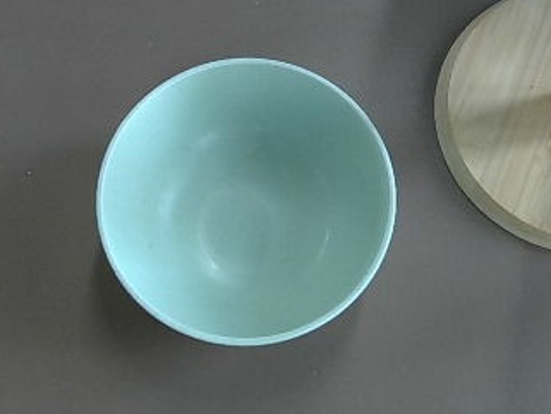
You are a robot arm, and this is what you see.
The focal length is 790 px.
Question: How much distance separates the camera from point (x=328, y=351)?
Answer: Roughly 394 mm.

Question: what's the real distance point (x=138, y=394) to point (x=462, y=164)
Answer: Roughly 200 mm.

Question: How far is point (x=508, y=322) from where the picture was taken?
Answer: Roughly 397 mm.

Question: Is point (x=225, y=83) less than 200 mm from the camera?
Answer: No.

